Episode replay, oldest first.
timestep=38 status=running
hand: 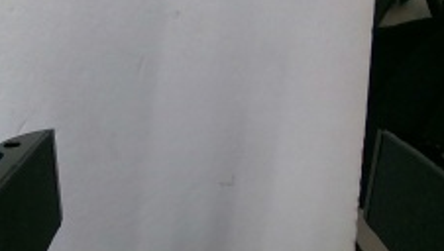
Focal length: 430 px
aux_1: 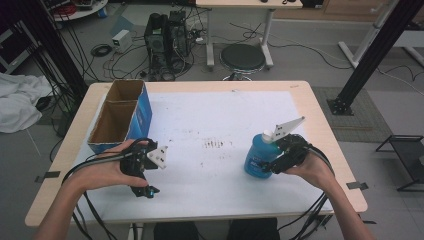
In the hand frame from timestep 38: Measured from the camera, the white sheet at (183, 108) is 200 millimeters away.
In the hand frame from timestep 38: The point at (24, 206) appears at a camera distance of 81 millimeters.
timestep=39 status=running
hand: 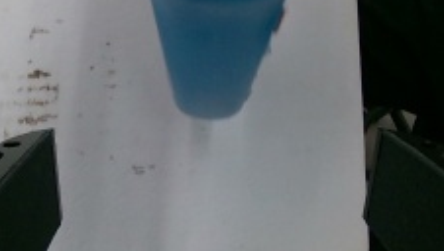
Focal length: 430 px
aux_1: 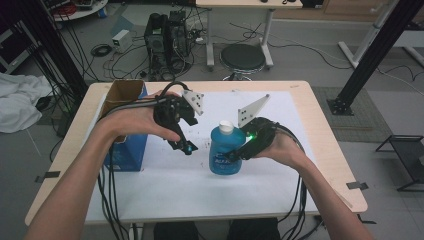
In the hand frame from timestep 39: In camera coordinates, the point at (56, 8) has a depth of 318 millimeters.
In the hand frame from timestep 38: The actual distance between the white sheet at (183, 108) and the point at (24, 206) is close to 123 millimeters.
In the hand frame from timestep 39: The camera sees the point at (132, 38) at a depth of 319 millimeters.
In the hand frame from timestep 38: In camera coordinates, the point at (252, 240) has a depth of 202 millimeters.
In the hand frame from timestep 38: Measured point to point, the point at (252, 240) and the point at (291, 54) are 89 millimeters apart.
